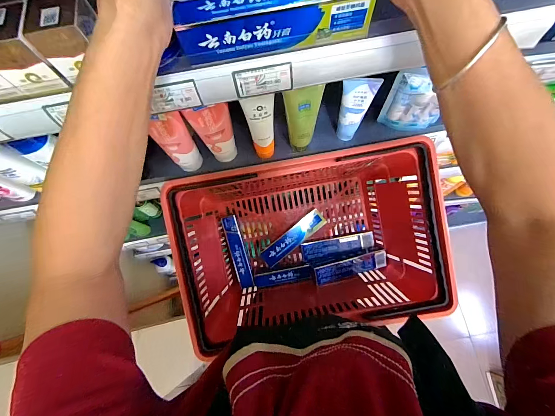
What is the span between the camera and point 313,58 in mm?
295

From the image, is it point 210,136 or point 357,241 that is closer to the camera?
point 210,136

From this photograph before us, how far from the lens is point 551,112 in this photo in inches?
8.24

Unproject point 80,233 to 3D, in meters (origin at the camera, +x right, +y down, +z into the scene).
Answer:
(-0.165, 0.021, 0.235)

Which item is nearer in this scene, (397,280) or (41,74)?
(41,74)

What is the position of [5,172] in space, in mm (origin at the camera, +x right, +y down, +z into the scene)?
(-379, -50, 390)

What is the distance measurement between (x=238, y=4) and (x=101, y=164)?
0.597ft

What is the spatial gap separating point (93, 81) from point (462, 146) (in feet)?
1.00

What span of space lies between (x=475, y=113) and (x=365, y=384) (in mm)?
236

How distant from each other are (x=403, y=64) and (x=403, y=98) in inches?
5.61

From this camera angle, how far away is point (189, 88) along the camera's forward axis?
0.30 metres

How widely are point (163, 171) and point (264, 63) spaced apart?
295 mm

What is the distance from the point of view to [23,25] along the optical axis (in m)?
0.24

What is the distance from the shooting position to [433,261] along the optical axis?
1.699ft

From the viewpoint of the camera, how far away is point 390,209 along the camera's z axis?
0.63 meters

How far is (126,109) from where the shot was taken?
220 mm

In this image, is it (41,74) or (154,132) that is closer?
(41,74)

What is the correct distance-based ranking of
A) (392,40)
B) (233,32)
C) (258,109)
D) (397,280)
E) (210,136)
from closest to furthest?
(233,32) → (392,40) → (258,109) → (210,136) → (397,280)

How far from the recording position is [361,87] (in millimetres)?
389

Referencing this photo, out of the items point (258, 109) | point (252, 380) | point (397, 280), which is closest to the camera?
point (252, 380)

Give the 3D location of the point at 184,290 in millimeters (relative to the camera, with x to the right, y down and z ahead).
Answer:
(-158, 140, 476)

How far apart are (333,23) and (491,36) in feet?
0.43

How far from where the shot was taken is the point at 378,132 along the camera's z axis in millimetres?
510
